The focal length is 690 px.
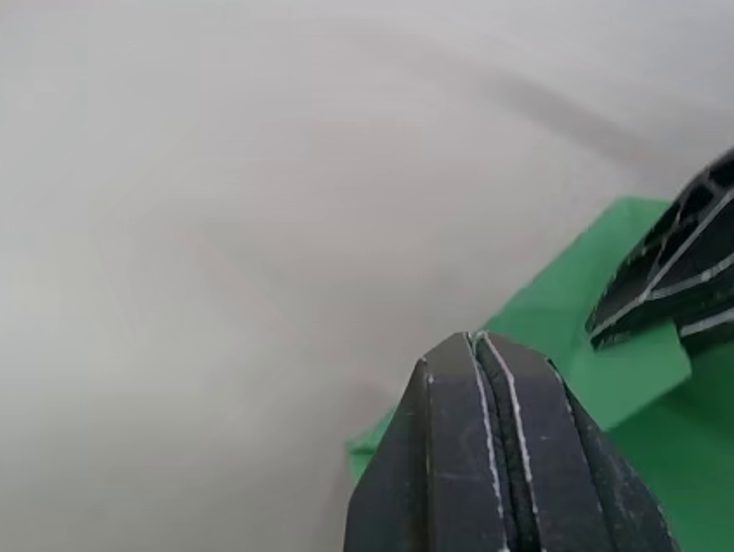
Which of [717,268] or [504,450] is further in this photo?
[717,268]

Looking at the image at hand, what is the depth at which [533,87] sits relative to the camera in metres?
0.202

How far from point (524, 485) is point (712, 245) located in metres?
0.085

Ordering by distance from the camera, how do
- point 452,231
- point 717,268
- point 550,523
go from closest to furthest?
point 550,523
point 717,268
point 452,231

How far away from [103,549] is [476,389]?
8.2cm

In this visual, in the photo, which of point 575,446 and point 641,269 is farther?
point 641,269

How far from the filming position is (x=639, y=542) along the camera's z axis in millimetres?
57

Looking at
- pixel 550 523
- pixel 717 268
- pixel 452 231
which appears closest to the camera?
pixel 550 523

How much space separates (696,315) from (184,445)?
4.00 inches

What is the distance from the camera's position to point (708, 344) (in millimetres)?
128

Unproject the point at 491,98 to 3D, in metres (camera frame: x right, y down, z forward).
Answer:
(0.036, -0.051, 0.198)

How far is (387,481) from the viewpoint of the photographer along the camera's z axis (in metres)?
0.065

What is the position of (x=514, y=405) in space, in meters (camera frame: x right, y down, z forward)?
(0.015, 0.013, 0.070)

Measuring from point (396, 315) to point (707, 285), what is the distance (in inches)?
2.48

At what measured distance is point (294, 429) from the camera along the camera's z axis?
0.437 ft

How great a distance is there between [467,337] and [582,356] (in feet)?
0.177

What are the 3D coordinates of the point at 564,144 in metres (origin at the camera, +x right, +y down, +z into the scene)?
(0.055, -0.036, 0.187)

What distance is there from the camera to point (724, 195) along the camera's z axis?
12.4 centimetres

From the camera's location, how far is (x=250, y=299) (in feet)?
0.499

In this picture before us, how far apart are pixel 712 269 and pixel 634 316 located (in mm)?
17

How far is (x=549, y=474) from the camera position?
0.202 ft

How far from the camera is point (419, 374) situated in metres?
0.078

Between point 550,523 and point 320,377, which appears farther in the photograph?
point 320,377
